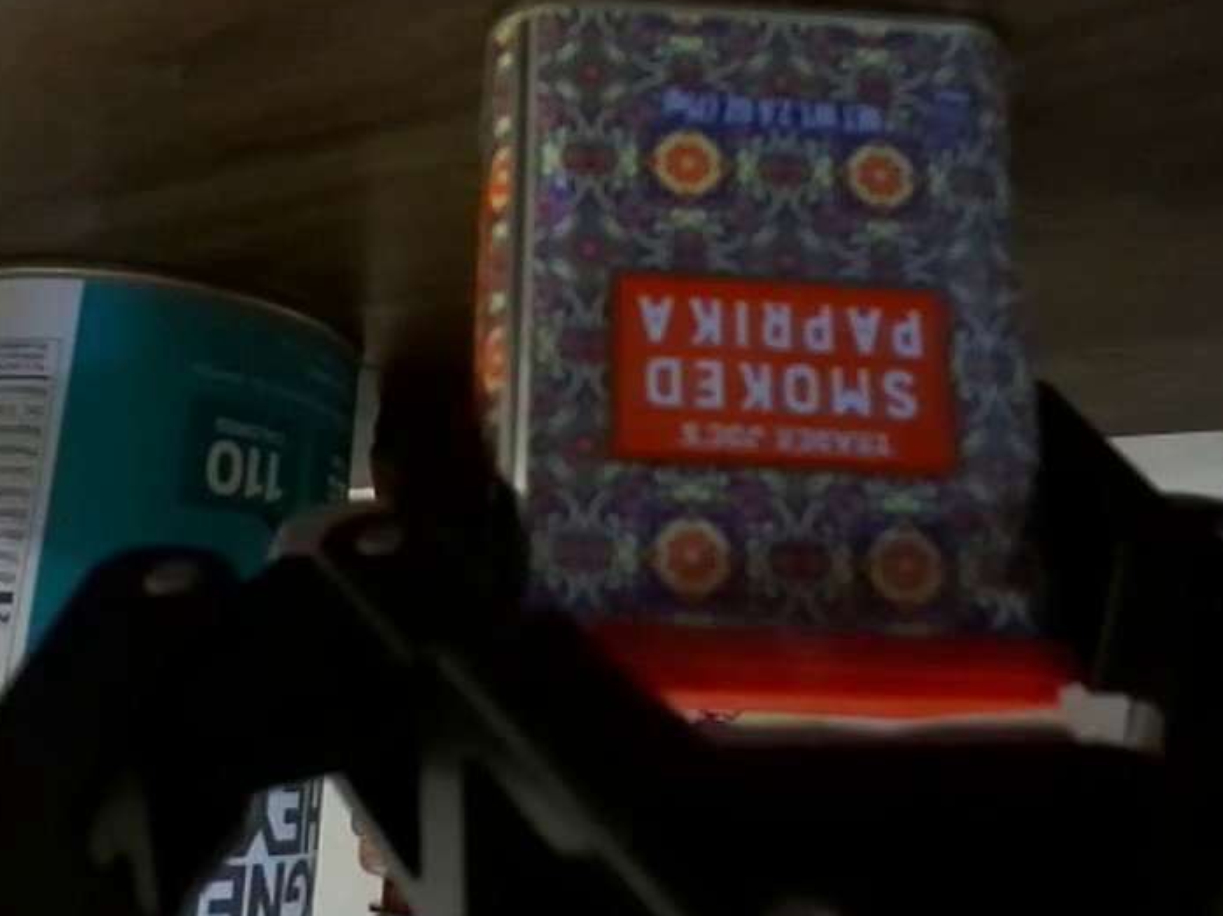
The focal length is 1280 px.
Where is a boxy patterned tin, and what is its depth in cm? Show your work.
Location: (752, 372)
Endpoints: (747, 626), (774, 10)
Span in the image = √((774 - 747)² + (626 - 10)²) = 617 px
Actual span ≈ 7.1 cm
Depth = focal length × actual span / span in the image = 1280 × 7.1 / 617 = 14.7 cm
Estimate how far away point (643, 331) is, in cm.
13.9
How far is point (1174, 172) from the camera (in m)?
0.194
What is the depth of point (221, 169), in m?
0.211
